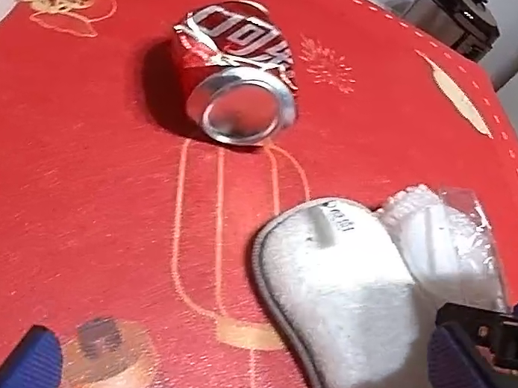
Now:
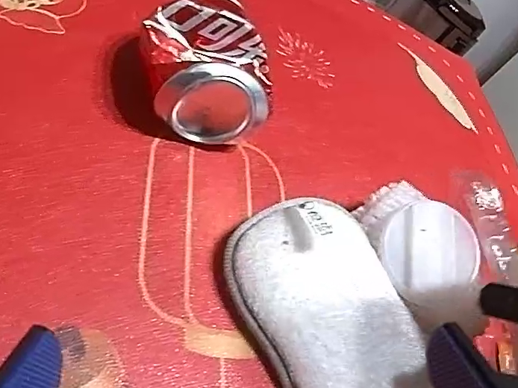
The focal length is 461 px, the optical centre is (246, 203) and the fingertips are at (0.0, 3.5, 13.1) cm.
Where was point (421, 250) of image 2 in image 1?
[440, 249]
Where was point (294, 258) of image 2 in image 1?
[318, 254]
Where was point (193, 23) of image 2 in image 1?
[222, 29]
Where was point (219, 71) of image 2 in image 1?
[248, 75]
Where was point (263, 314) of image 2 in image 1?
[289, 306]
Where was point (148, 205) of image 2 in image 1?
[180, 203]
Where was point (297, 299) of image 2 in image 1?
[321, 292]
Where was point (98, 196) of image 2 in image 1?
[131, 194]
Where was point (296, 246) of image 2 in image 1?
[320, 242]
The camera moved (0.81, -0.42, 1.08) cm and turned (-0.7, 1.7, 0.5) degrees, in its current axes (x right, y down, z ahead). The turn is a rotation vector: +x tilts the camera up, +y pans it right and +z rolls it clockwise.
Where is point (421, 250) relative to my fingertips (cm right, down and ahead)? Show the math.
In image 1: (440, 249)
Lens distortion: too large to triangulate
Estimated depth ≈ 26.1 cm
Right of the camera ≈ 10.5 cm
Down from the camera ≈ 2.9 cm
Offset = (right, down, depth) − fingertips = (10.5, 2.9, 26.1) − (0.0, 3.5, 13.1) = (10.5, -0.6, 13.0) cm
Between the fingers? no
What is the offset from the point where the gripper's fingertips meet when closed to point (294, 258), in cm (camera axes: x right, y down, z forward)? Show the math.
In image 1: (318, 254)
Lens distortion: too large to triangulate
Estimated depth ≈ 23.4 cm
Right of the camera = (x − centre x) × depth ÷ focal length = (294 − 246) × 23.4 ÷ 461 = 2.4 cm
Down from the camera = (y − centre y) × depth ÷ focal length = (258 − 203) × 23.4 ÷ 461 = 2.8 cm
Offset = (right, down, depth) − fingertips = (2.4, 2.8, 23.4) − (0.0, 3.5, 13.1) = (2.4, -0.7, 10.3) cm
Between the fingers? no
